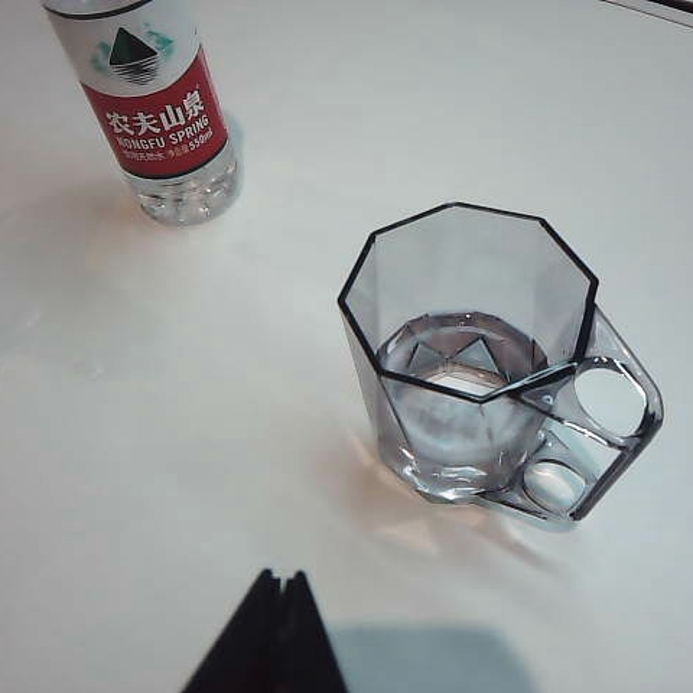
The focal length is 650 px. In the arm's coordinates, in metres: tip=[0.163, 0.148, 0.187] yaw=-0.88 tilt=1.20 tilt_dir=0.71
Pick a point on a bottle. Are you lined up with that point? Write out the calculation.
Bottle: at (134, 54)
Where the gripper would land, going straight down: below the picture
Error right in the picture ≈ -0.090 m
Error up in the picture ≈ 0.241 m
Picture right, in the arm's axes = (cos(yaw), sin(yaw)) = (cos(-0.88), sin(-0.88)) = (0.637, -0.771)
Picture up, in the arm's axes = (-sin(yaw), cos(yaw)) = (0.771, 0.637)
Move = error right × picture right + error up × picture up = -0.090 × (0.637, -0.771) + 0.241 × (0.771, 0.637) = (0.128, 0.223) m
Goal = tip + move = (0.163, 0.148) + (0.128, 0.223) = (0.291, 0.371) m
Length of the move = √(0.128² + 0.223²) = 0.257 m
Lined up (within 0.02 m)? 0.257 ≥ 0.02, so no
